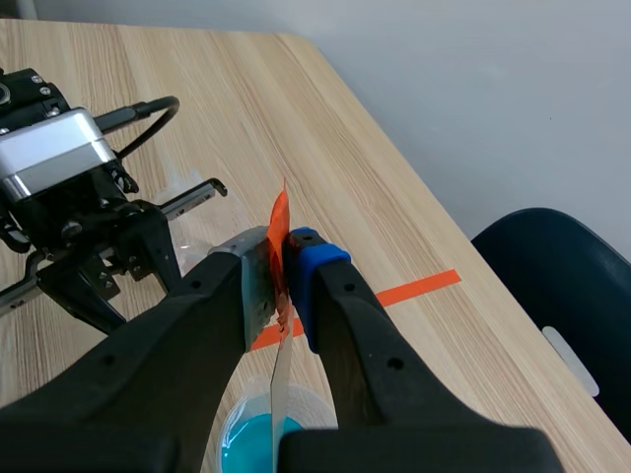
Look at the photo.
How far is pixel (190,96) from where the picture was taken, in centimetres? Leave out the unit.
63.5

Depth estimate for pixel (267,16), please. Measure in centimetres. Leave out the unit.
85.3

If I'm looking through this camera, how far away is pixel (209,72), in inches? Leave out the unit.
27.2

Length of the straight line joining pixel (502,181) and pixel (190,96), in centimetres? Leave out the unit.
83.8

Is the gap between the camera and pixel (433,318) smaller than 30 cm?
no

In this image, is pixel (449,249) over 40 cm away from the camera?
yes

